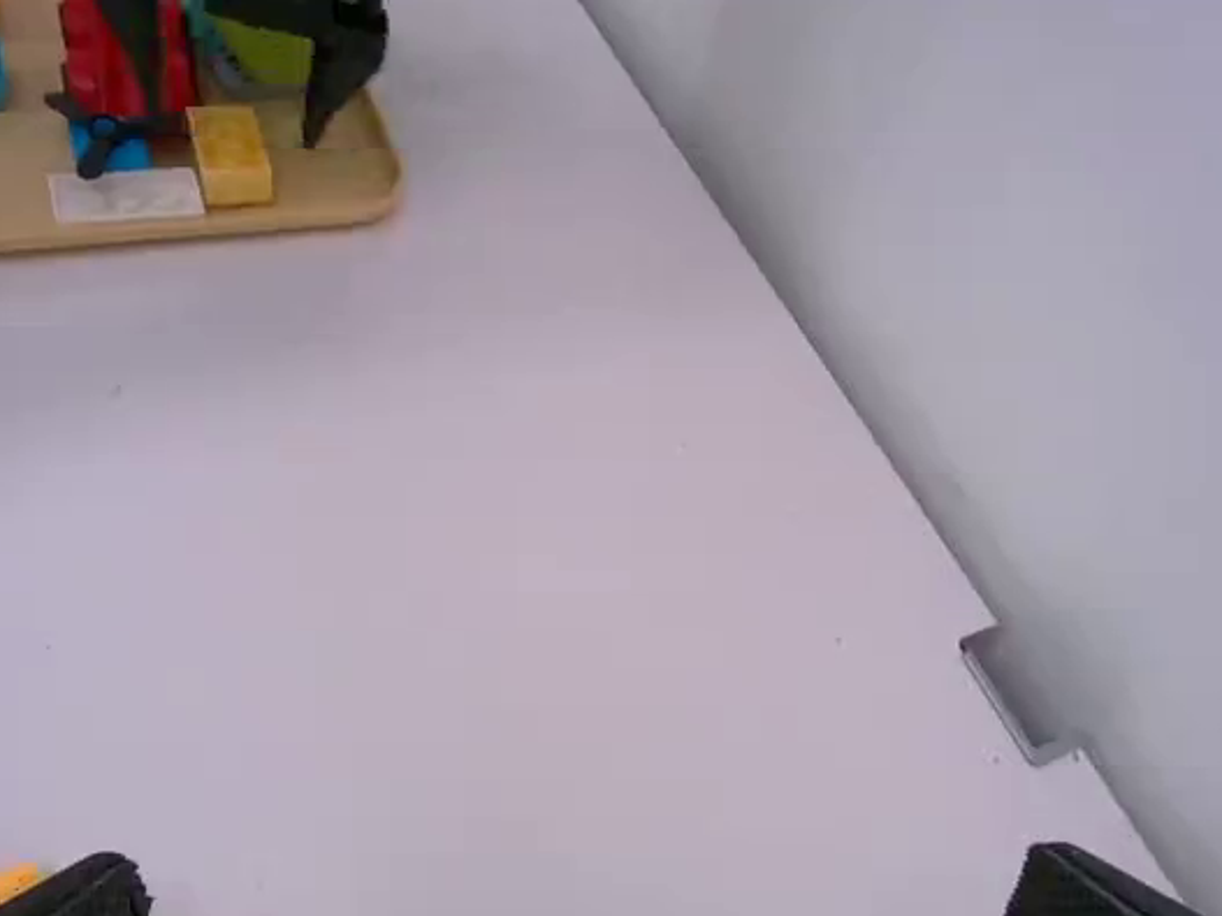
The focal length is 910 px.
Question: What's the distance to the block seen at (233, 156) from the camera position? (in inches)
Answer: 17.1 in, roughly.

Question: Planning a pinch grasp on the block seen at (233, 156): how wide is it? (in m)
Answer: Best guess: 0.032 m.

